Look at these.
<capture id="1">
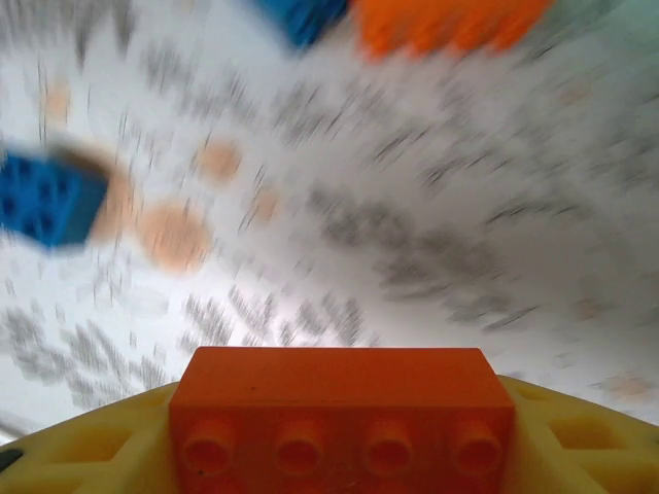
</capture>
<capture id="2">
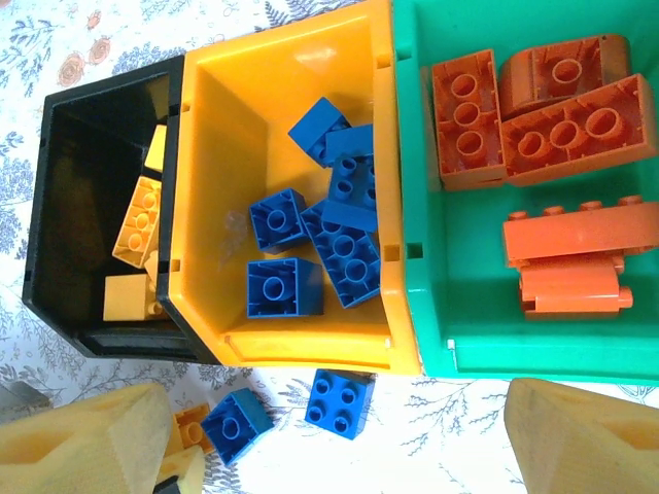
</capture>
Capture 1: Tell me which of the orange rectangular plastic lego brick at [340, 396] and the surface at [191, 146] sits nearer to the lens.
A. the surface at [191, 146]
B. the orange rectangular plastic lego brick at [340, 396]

B. the orange rectangular plastic lego brick at [340, 396]

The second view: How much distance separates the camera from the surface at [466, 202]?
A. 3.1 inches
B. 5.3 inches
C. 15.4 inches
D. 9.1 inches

D. 9.1 inches

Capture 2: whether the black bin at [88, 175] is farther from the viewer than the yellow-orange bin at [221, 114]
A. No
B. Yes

B. Yes

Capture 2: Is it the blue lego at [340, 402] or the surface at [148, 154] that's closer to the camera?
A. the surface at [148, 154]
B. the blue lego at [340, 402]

B. the blue lego at [340, 402]

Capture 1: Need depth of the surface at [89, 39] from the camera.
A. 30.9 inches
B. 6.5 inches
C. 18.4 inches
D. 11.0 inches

B. 6.5 inches

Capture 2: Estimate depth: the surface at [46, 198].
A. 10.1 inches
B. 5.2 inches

A. 10.1 inches

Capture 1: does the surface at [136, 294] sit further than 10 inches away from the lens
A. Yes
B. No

B. No

